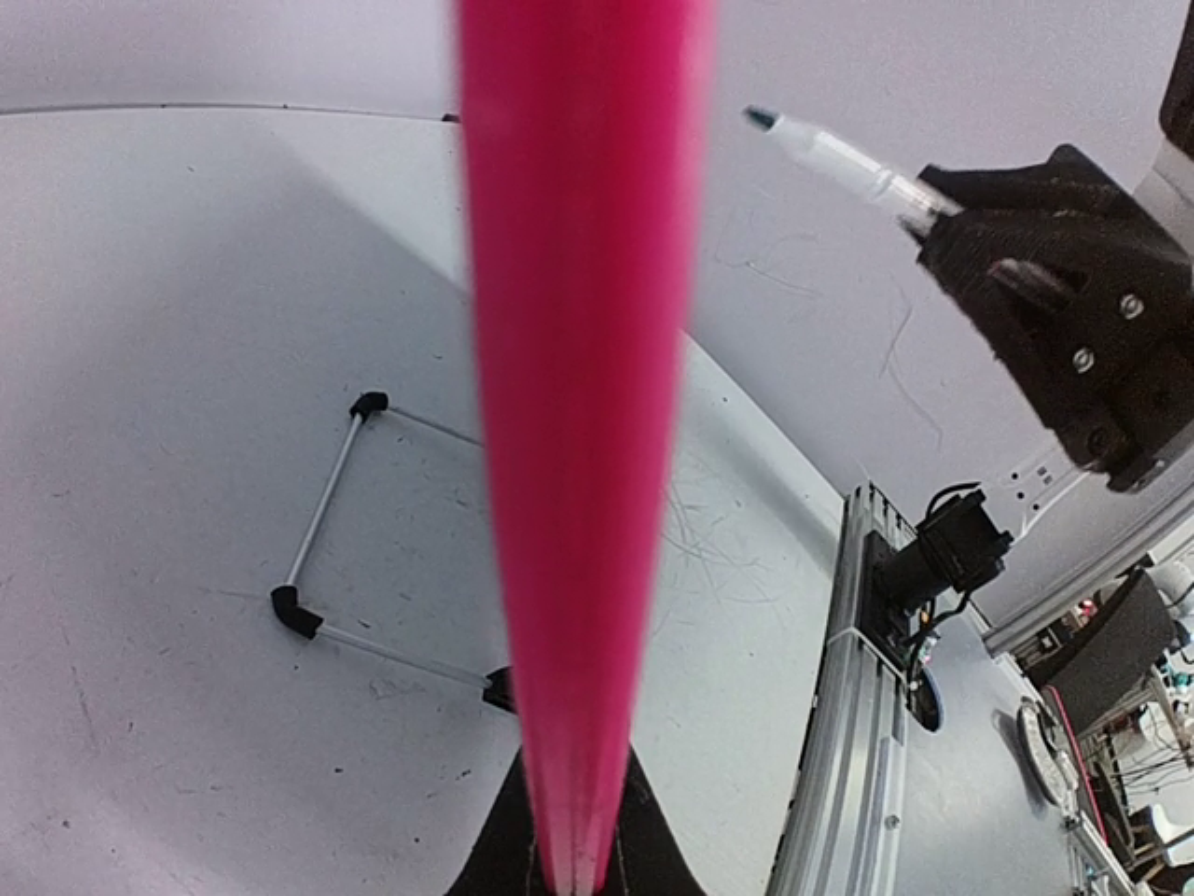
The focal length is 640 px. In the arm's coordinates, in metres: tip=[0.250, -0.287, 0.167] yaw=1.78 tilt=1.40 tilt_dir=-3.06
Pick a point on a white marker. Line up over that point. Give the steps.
White marker: at (818, 150)
Where the gripper would land: (315, 881)
Error right in the image ≈ -0.008 m, after correcting for the viewing angle (in raw pixels, the point is right of the landing spot)
Error up in the image ≈ 0.074 m
Image right, in the arm's axes = (cos(yaw), sin(yaw)) = (cos(1.78), sin(1.78)) = (-0.208, 0.978)
Image up, in the arm's axes = (-sin(yaw), cos(yaw)) = (-0.978, -0.208)
Move = error right * image right + error up * image up = -0.008 * (-0.208, 0.978) + 0.074 * (-0.978, -0.208) = (-0.071, -0.023) m
New position = tip + move = (0.250, -0.287) + (-0.071, -0.023) = (0.179, -0.310) m
Length of the move = sqrt((-0.071)^2 + (-0.023)^2) = 0.075 m
Lined up before the move (within 0.02 m)? 0.075 >= 0.02, so no
